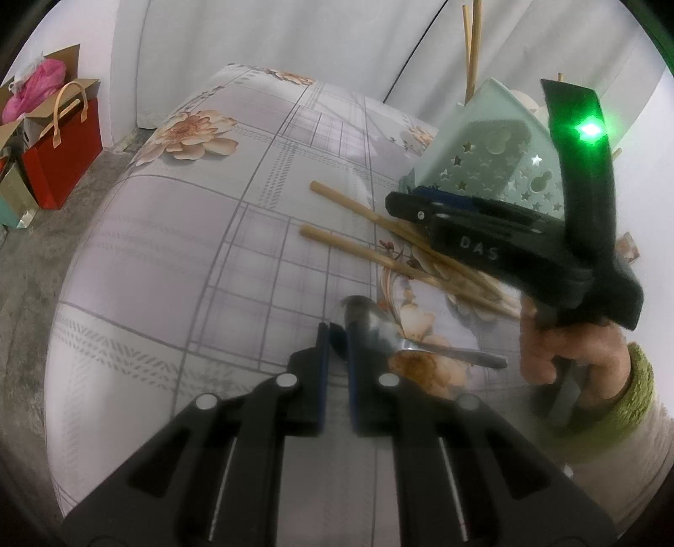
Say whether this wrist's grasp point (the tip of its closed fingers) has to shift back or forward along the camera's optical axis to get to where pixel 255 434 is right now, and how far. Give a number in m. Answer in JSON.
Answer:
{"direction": "back", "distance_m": 0.075}

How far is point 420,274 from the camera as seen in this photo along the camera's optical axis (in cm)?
18.6

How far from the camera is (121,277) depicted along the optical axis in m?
0.097

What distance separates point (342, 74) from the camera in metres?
0.696

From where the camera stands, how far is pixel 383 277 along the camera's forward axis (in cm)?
17.1

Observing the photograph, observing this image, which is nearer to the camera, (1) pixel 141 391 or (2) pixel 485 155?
(1) pixel 141 391

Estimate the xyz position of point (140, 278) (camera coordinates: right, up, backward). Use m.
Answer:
(-0.099, -0.005, -0.102)

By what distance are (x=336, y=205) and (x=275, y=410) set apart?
154mm

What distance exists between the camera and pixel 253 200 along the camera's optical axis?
0.520 feet

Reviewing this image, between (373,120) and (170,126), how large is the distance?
27.5cm

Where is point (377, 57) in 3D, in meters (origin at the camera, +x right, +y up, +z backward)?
(0.128, 0.702, -0.642)

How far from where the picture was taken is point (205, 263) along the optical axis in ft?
0.404

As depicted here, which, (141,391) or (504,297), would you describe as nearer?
(141,391)

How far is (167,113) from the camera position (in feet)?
2.369

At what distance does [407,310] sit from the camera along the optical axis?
16.5 centimetres

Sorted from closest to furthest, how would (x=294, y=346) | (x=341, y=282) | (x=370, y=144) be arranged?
1. (x=294, y=346)
2. (x=341, y=282)
3. (x=370, y=144)

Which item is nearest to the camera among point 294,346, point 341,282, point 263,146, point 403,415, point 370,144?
point 403,415

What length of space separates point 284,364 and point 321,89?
15.39 inches

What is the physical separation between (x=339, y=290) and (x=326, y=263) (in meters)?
0.019

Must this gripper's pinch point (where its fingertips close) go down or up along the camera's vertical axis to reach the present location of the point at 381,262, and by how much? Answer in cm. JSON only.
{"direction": "up", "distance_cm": 3.9}

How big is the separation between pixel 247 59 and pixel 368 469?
3.281ft

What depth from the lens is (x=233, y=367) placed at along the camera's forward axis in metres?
0.104

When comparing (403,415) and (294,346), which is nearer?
(403,415)

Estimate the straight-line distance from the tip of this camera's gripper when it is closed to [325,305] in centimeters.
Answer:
2.0

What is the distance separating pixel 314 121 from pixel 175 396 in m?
0.281

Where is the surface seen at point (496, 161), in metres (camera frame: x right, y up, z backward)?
(0.128, 0.087, -0.170)

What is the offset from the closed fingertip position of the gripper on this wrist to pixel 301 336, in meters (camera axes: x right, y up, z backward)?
(-0.018, 0.001, 0.004)
